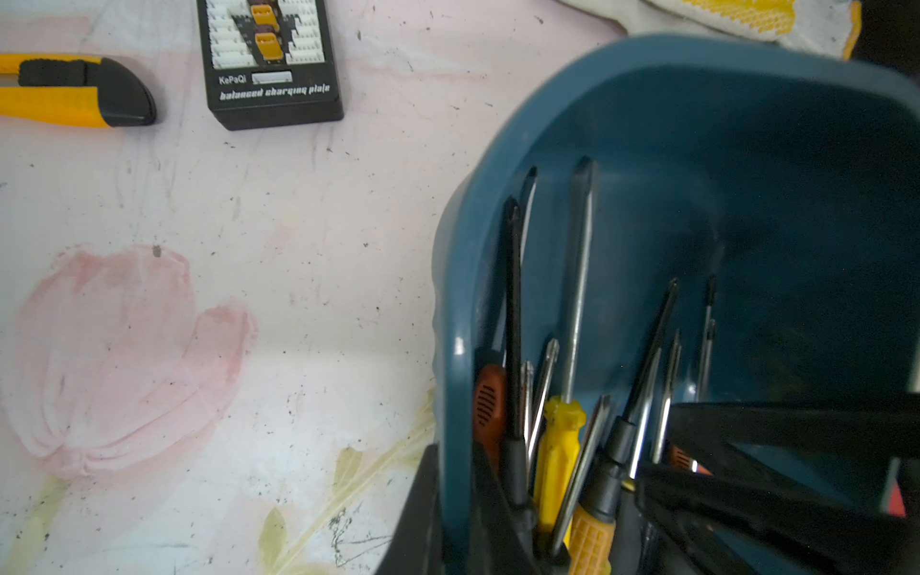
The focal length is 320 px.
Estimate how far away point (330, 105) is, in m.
0.19
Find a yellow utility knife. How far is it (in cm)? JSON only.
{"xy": [72, 90], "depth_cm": 16.6}
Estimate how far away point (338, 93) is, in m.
0.18
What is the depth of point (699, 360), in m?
0.17
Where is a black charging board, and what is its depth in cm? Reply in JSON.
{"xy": [263, 92], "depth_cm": 17.8}
